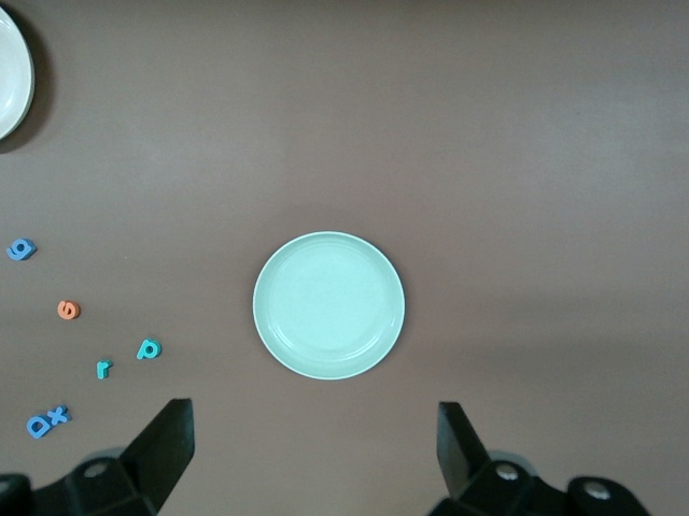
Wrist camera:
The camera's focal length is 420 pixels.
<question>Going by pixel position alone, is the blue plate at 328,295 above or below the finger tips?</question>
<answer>above</answer>
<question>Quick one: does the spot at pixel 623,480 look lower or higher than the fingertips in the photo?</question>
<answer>lower</answer>
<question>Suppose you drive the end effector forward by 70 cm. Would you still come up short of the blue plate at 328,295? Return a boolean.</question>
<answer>false</answer>
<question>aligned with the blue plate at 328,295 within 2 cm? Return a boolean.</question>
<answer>false</answer>
